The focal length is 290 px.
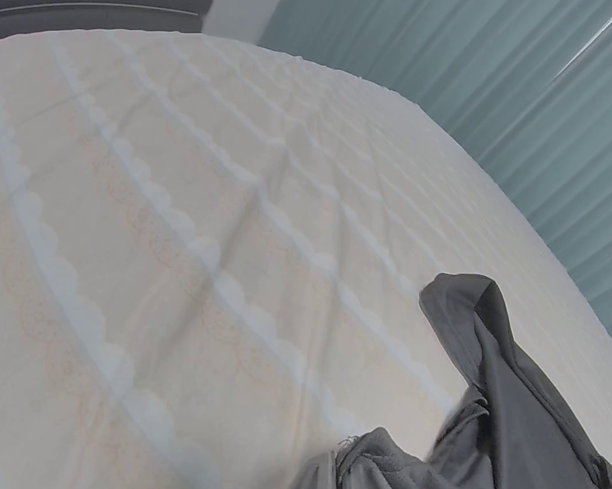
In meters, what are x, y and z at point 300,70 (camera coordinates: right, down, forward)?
(-0.017, -0.346, 0.563)

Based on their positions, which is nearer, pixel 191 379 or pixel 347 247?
pixel 191 379

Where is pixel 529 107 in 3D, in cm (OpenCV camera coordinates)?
(102.3, -71.2, 114.4)

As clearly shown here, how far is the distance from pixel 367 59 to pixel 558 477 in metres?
1.923

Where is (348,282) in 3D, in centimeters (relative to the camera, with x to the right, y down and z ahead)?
(3.3, 2.9, 22.2)

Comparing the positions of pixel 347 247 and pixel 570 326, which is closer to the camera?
pixel 347 247

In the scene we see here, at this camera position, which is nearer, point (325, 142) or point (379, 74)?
point (325, 142)

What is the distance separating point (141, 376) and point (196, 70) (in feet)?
1.188

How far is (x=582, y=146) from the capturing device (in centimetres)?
102.7

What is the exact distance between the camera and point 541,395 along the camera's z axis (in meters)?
0.246

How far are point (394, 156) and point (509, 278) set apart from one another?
28.7 cm

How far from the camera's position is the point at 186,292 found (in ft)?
0.510

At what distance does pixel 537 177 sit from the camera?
1199 millimetres

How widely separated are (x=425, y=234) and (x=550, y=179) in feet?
4.407

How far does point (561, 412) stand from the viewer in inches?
9.51

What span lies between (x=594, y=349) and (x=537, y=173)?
96.2 cm

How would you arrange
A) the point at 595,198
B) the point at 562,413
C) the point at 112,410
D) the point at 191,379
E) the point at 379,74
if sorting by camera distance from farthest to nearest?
the point at 379,74 > the point at 595,198 > the point at 562,413 > the point at 191,379 > the point at 112,410

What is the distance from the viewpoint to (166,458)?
0.321ft

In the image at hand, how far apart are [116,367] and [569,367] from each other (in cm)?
61.2

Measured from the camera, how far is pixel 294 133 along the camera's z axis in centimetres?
34.5

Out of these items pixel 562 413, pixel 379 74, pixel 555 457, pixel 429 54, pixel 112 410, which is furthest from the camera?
pixel 379 74

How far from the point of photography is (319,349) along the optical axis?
0.170m

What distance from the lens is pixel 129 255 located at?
15.4 centimetres
